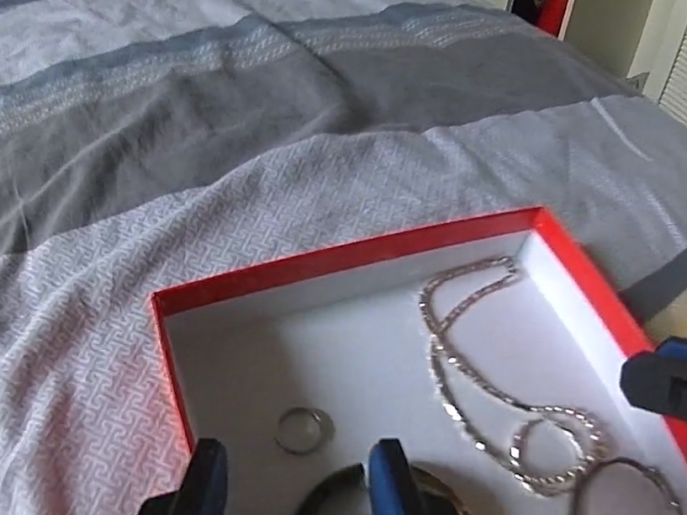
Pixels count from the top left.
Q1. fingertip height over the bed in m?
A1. 0.065 meters.

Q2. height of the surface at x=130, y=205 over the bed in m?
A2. 0.000 meters.

